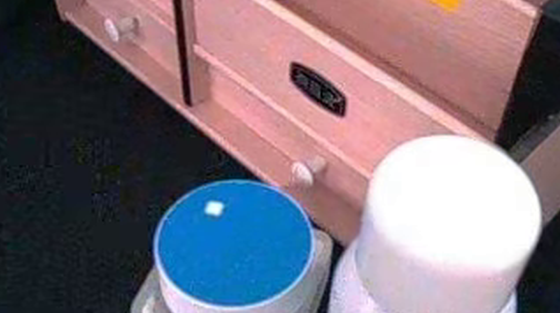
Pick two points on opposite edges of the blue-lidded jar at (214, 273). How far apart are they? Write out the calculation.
Real span ~ 6.4 cm
Endpoints: (151, 251), (317, 310)
Span in pixels = sqrt((317 - 151)**2 + (310 - 251)**2) = 176 px
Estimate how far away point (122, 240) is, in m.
0.296
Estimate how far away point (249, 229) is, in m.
0.238
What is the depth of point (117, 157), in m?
0.327
